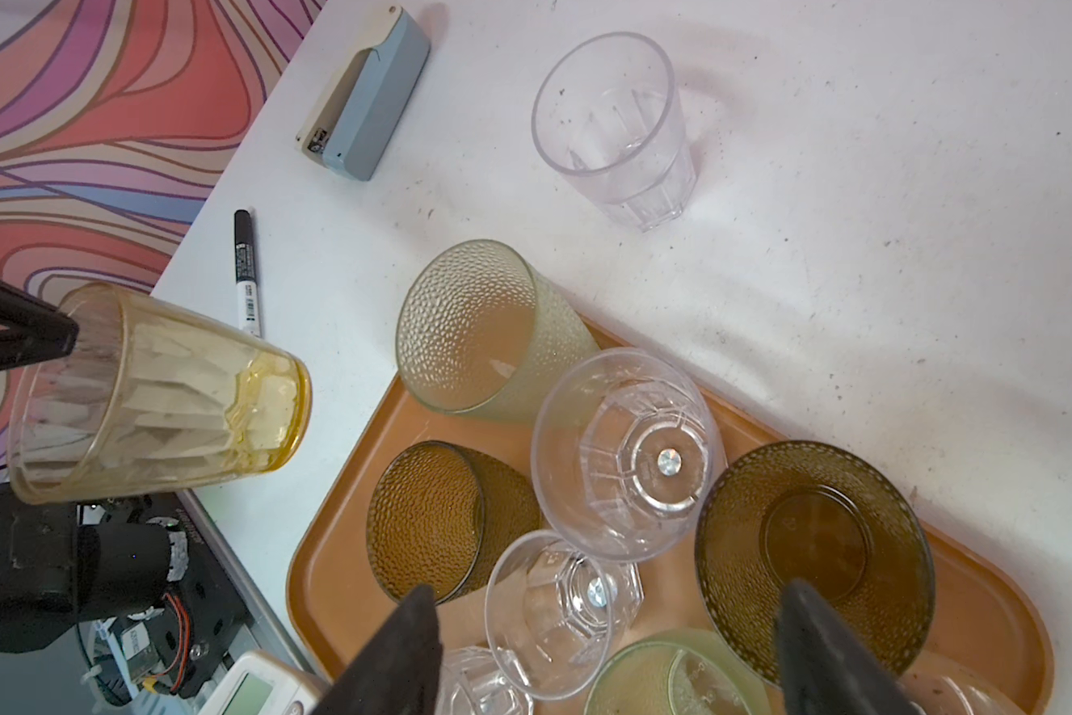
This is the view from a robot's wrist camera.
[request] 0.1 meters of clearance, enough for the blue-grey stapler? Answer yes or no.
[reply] yes
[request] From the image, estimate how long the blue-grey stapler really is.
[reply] roughly 0.14 meters
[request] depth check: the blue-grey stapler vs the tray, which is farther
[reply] the blue-grey stapler
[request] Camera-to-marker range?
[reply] roughly 0.53 meters
